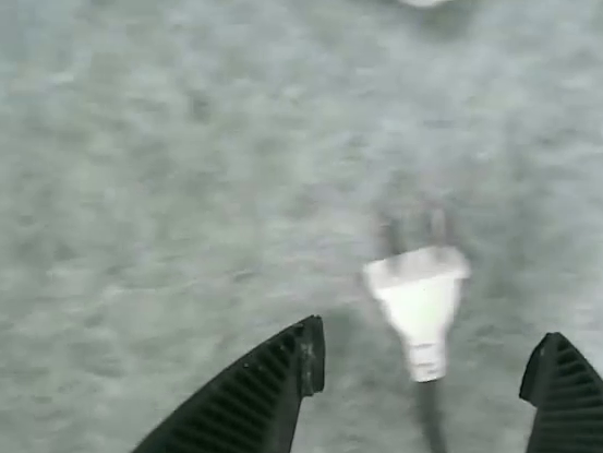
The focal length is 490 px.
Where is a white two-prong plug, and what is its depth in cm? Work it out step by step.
Position in the image: (415, 285)
Edges: (385, 315), (469, 273)
Size in pixels = sqrt((469 - 385)**2 + (315 - 273)**2) = 94 px
Real size ~ 2.6 cm
Depth = focal length * real size / size in pixels = 490 * 2.6 / 94 = 13.6 cm
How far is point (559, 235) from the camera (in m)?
0.133
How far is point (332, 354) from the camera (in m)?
0.146
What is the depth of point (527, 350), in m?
0.149
